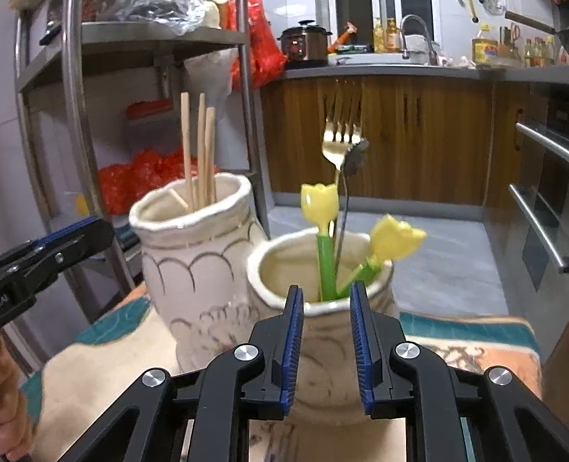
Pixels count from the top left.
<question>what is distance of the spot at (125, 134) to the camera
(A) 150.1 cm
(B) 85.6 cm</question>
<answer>B</answer>
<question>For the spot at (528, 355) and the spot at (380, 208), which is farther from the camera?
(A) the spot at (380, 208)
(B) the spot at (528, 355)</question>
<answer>A</answer>
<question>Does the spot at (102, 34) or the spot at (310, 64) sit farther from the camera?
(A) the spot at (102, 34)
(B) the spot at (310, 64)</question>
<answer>B</answer>
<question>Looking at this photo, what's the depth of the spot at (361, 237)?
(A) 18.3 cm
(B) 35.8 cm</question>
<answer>A</answer>
